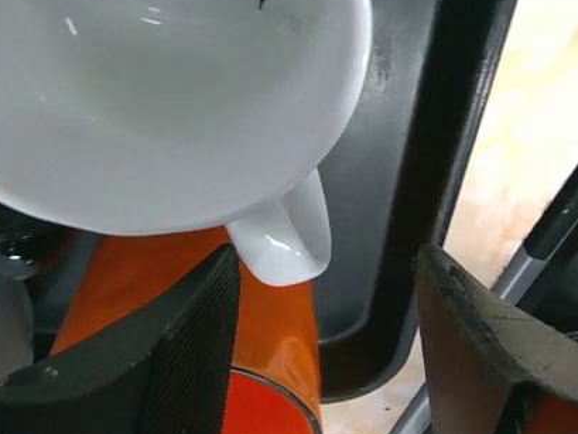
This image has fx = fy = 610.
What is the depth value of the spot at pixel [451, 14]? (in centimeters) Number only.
18.1
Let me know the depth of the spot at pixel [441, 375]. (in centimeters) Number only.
11.5
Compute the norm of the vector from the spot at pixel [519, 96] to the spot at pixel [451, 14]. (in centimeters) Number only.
4.4
